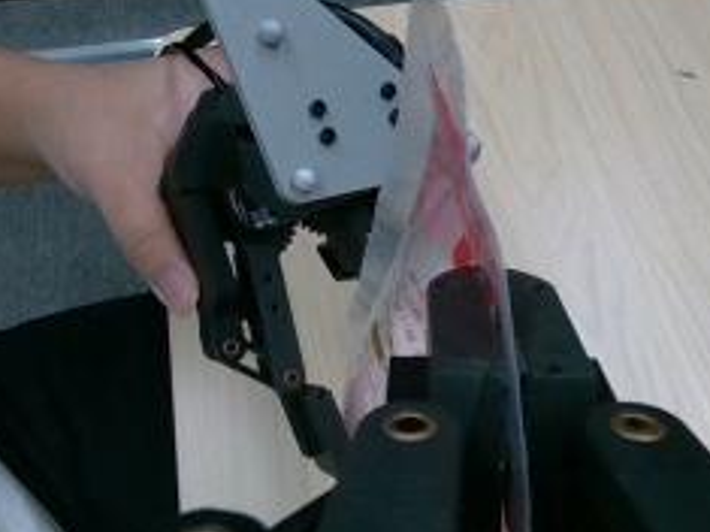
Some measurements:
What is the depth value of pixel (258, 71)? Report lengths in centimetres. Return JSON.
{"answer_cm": 17.1}
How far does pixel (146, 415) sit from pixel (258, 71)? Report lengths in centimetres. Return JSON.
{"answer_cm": 32.4}
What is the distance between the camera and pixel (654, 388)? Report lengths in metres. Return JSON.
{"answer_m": 0.348}
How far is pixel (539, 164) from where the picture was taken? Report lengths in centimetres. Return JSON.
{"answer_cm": 42.8}
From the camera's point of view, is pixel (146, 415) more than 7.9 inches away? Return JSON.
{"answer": true}
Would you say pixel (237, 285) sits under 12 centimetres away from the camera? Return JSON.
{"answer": false}
